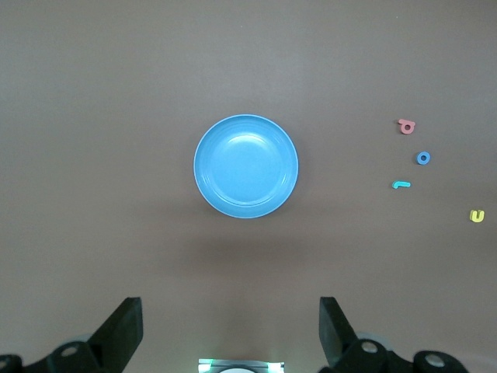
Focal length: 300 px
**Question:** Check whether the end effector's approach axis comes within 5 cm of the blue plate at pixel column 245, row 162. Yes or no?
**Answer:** no

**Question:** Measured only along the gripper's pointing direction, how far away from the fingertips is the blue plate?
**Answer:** 43.0 cm

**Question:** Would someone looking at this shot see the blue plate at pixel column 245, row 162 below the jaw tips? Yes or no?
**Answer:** no

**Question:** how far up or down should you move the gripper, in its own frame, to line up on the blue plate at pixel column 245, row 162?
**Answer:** up 7.7 cm

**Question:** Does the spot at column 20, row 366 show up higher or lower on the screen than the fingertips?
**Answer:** lower

